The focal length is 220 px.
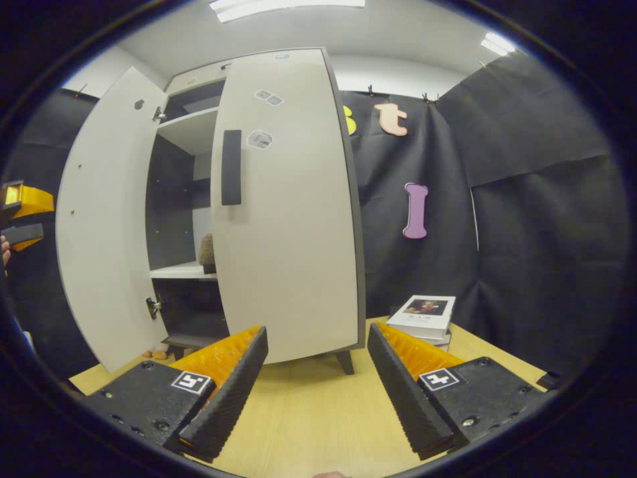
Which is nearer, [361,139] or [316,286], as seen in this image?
[316,286]

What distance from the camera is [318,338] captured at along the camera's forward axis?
35.8cm

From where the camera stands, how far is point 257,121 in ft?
1.063

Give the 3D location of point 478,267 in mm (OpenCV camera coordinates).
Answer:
(843, 164, 869)

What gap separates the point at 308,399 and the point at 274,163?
51.7 centimetres

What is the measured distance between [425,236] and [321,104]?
0.794 meters

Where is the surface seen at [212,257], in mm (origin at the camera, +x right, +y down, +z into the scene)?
(-197, 38, 357)

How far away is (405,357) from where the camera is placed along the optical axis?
9.3 cm

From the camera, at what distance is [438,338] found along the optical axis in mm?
435

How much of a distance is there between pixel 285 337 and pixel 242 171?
1.087 feet

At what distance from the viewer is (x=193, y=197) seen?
641 mm

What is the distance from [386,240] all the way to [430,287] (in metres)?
0.360

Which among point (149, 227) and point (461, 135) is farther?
point (461, 135)

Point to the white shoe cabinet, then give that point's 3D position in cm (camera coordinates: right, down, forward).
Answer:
[181, 126], at (-37.7, -36.1, 41.7)

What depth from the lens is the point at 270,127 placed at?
0.335m

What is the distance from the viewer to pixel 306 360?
46.9cm

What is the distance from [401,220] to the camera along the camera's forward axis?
2.970 ft

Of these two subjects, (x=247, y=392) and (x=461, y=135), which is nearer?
(x=247, y=392)
